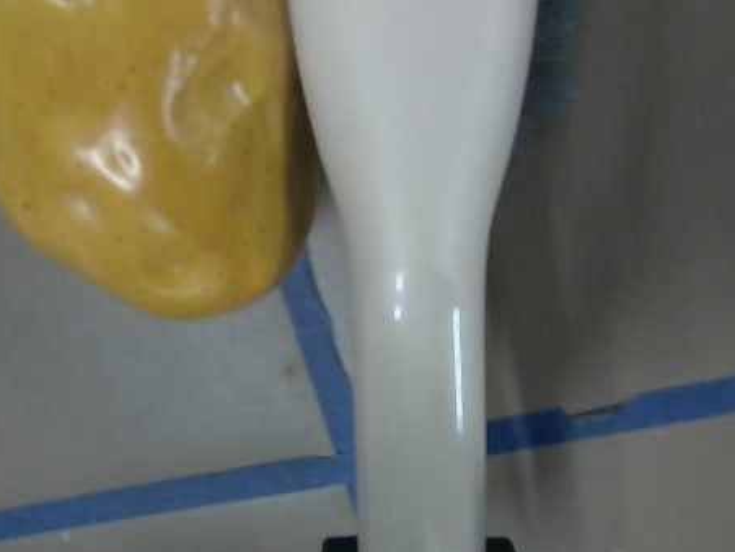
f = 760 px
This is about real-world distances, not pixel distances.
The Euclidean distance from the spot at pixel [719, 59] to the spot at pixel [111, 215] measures 12.3 centimetres.
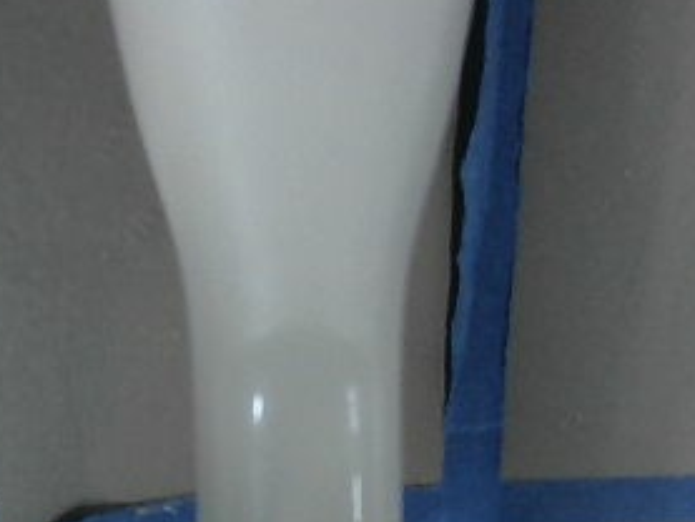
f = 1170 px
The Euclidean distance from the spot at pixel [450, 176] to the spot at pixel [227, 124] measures 7.3 centimetres.
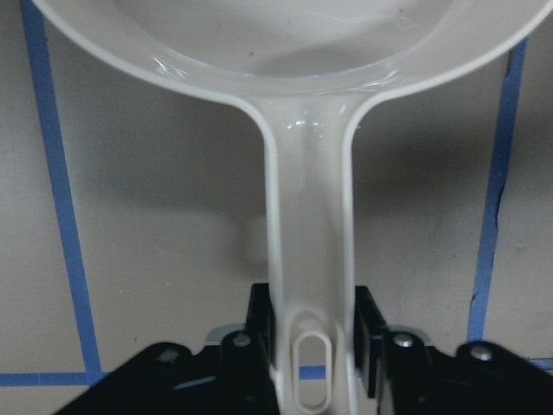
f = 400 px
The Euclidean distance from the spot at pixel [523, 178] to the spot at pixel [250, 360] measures 19.5 centimetres.
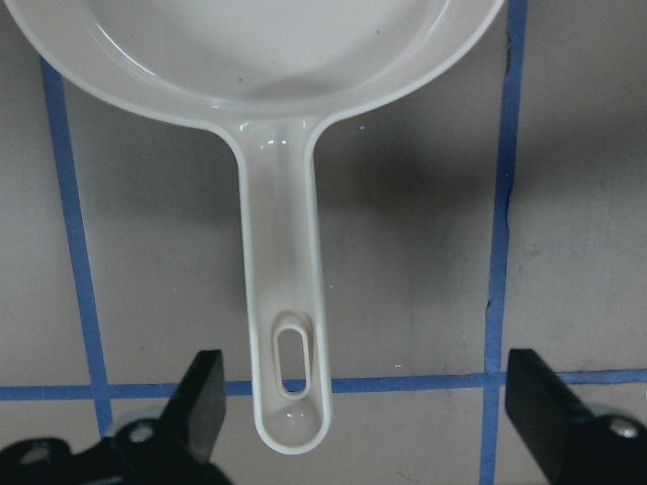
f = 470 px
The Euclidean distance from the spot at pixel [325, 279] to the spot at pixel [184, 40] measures 14.5 centimetres.
